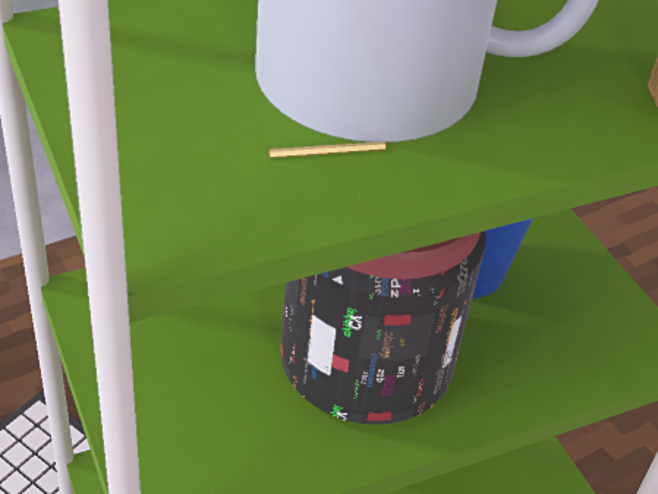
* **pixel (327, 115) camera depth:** 38.9 cm.
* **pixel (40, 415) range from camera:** 86.1 cm.
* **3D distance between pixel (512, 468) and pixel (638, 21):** 31.8 cm.
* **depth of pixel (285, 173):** 37.6 cm.
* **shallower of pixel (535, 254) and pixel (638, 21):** Pixel (638, 21).
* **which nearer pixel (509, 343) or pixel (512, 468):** Pixel (509, 343).
